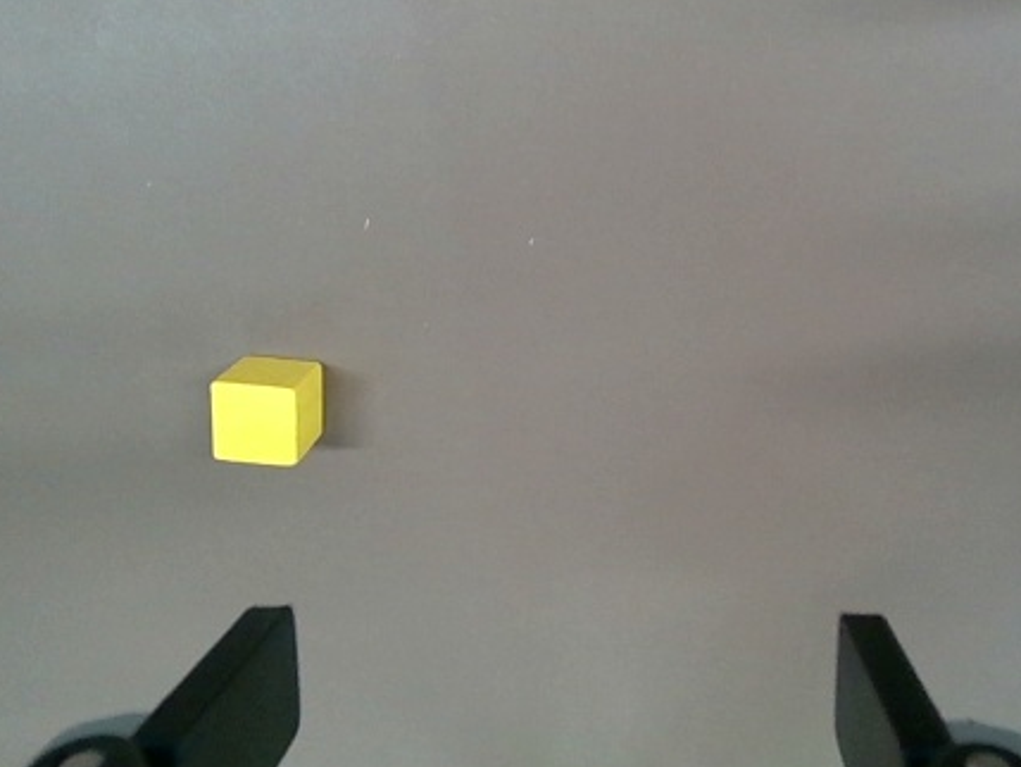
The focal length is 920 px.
the yellow block at column 267, row 398 how wide
In cm, please.
6.1 centimeters.
How far does the camera sit from the yellow block at column 267, row 398? In cm, please.
52.4 centimeters.
